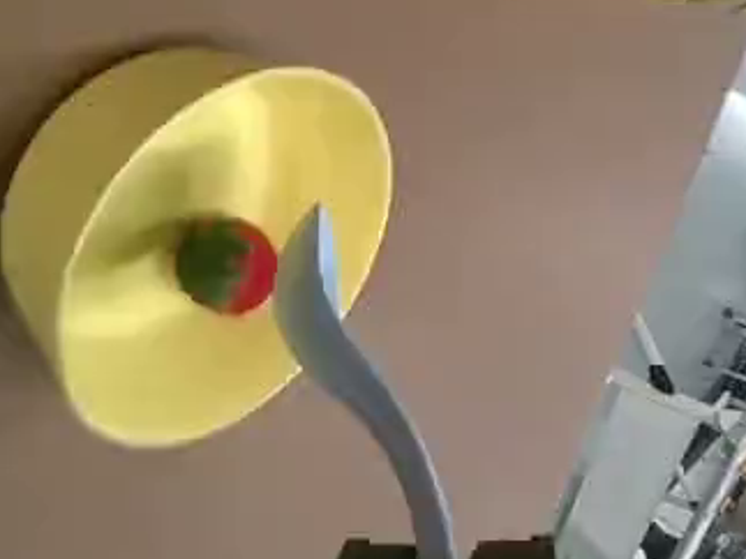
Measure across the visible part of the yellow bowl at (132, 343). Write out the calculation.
Real size ~ 11.3 cm
Opposite edges: (26, 324), (384, 132)
Size in pixels = sqrt((384 - 26)**2 + (324 - 132)**2) = 406 px
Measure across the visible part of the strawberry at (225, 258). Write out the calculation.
Real size ~ 3.1 cm
Opposite edges: (225, 218), (225, 315)
Size in pixels = 315 - 218 = 97 px
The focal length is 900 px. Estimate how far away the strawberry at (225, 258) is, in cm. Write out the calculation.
Distance = focal length * real size / size in pixels = 900 * 3.1 / 97 = 28.8 cm
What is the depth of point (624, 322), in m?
0.784
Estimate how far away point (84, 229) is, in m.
0.202
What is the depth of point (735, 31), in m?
0.633
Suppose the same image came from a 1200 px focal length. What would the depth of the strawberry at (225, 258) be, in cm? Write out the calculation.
Distance = focal length * real size / size in pixels = 1200 * 3.1 / 97 = 38.4 cm
